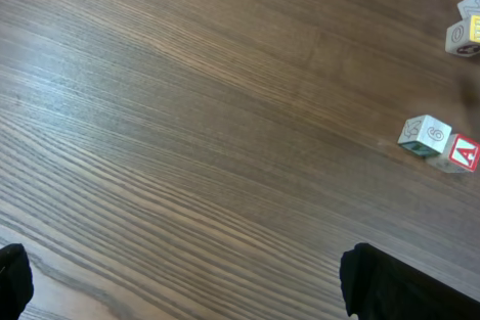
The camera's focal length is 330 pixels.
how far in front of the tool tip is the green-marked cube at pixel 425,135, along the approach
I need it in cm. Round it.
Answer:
23
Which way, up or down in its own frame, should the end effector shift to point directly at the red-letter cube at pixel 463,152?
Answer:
down
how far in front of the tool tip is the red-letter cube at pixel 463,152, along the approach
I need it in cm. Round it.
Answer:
22
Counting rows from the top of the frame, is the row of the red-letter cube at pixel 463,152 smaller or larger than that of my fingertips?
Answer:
Smaller
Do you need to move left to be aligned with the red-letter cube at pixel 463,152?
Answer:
No
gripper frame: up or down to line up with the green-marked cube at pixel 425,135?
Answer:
down
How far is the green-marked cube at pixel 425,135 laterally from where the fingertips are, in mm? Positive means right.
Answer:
233
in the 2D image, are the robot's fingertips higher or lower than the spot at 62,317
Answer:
Higher
